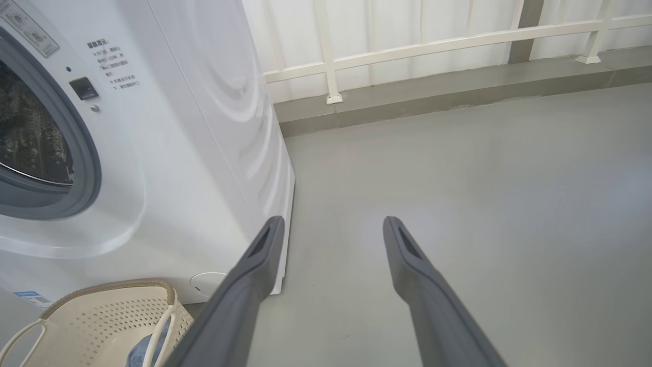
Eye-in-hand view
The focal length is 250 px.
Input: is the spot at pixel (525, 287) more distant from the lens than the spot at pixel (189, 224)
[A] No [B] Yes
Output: B
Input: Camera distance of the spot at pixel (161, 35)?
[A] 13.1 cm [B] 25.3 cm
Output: B
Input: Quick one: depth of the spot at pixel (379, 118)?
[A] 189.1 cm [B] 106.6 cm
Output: B
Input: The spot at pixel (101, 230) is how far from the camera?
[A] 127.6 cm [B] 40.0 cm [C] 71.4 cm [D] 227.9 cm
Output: B
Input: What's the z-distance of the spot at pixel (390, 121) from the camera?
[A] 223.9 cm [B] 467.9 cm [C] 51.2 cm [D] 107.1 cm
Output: D
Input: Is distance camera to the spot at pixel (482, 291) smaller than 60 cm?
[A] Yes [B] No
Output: A
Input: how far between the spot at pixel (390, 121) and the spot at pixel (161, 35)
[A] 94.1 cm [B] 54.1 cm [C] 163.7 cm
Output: A
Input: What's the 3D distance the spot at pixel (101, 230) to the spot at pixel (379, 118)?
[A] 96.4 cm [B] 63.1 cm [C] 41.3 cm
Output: A
